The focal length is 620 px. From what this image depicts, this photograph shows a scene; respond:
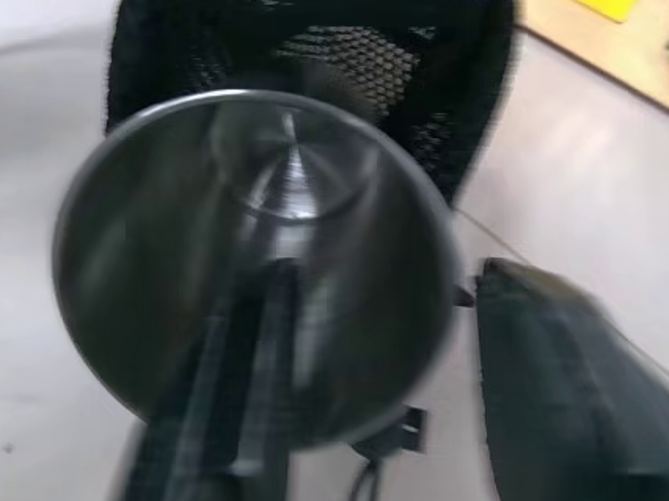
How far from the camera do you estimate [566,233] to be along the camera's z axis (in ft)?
0.823

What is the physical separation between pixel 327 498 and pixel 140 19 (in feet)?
0.399

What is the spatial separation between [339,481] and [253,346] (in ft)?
0.342

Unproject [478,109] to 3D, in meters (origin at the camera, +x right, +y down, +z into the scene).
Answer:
(0.030, -0.029, 0.127)

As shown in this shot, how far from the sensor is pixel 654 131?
313mm

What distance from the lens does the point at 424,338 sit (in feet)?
0.308

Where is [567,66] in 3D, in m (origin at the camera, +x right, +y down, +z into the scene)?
(0.129, -0.102, 0.339)

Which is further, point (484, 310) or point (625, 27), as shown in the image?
point (625, 27)

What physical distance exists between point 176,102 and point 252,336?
3.1 centimetres

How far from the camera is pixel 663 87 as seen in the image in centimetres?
31.8

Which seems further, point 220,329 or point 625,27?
point 625,27

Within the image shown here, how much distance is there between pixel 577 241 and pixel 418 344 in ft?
0.581

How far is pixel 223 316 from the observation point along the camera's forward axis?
75 mm

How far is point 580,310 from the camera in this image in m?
0.076

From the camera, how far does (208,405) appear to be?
0.209 ft

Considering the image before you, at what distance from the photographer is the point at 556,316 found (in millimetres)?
74

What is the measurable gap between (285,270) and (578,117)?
0.268 metres

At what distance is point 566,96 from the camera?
1.048 feet

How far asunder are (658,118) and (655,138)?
0.065 feet

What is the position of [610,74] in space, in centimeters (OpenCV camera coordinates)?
(15.3, -9.8, 34.2)
